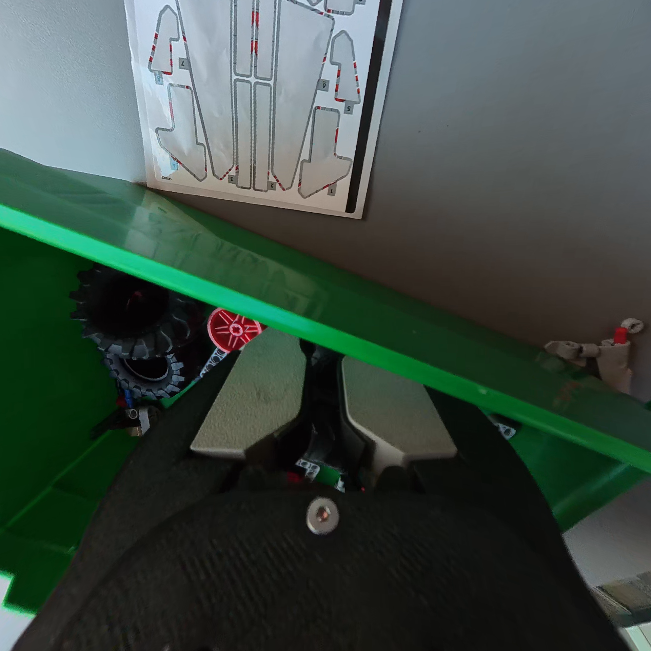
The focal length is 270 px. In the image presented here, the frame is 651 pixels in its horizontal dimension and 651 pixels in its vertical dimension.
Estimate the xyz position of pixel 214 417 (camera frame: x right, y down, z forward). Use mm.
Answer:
(-29, 24, 72)

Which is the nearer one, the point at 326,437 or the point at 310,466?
the point at 326,437

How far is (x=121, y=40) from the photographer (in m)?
0.117

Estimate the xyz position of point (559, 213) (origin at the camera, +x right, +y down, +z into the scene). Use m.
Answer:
(0.109, -0.052, 0.126)

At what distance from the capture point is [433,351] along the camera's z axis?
0.208 ft

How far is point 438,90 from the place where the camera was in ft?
0.370

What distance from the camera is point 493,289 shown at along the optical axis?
0.145 meters

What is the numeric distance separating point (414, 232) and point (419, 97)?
54mm

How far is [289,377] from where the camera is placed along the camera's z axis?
0.085m

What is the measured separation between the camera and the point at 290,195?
0.137 m

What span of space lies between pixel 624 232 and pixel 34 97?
11.22 inches

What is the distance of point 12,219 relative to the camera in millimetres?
48

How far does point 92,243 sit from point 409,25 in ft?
0.452

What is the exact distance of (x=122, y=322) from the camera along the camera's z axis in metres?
0.133

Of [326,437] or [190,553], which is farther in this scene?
[326,437]

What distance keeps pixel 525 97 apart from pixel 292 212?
0.354 feet

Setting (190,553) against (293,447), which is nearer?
(190,553)

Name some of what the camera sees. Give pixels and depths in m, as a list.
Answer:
- sticker sheet (253,98): 0.121 m
- green bin (246,303): 0.052 m
- red wheel hub (232,329): 0.150 m
